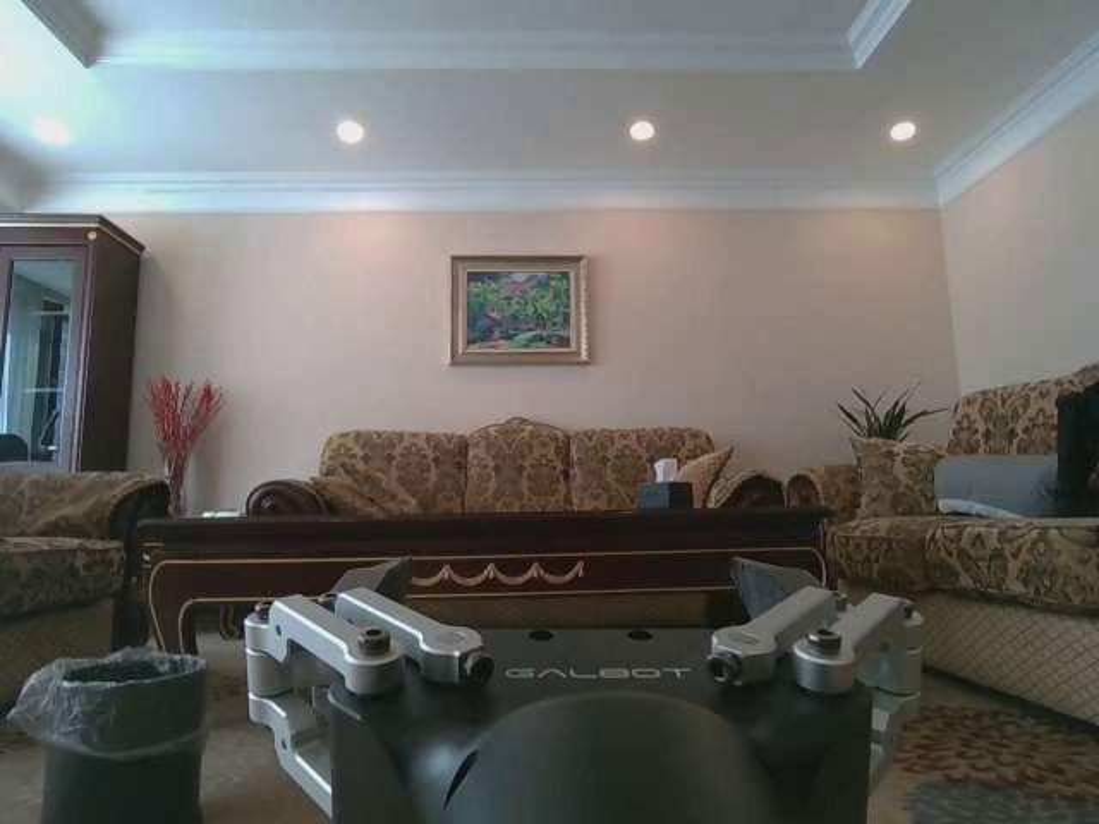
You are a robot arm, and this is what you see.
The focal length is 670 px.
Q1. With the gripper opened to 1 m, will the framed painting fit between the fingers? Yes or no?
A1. Yes

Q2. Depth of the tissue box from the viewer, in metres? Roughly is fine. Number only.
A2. 2.0

